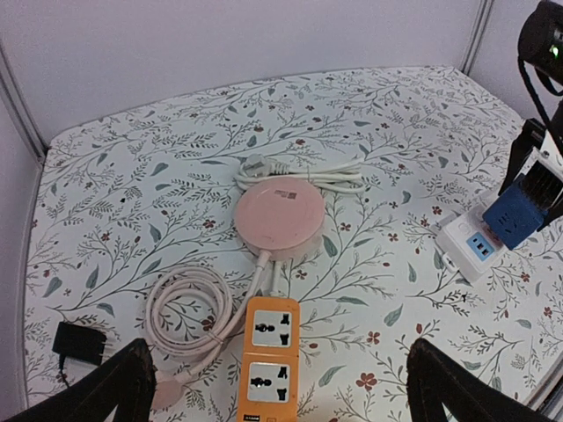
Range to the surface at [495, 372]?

Close to 238mm.

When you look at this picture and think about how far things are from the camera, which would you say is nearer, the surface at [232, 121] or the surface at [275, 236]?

The surface at [275, 236], I think.

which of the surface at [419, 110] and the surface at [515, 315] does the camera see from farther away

The surface at [419, 110] is farther.

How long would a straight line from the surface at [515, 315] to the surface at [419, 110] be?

Around 441mm, point to point.

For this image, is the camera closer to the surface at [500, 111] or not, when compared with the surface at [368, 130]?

No

